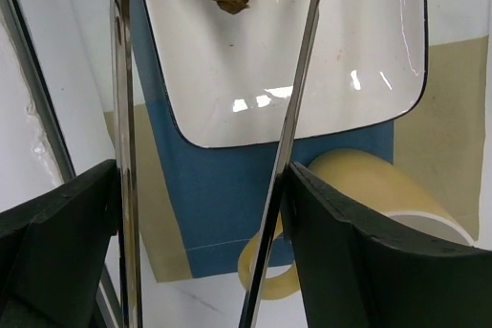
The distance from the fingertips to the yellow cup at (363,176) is 10 centimeters.
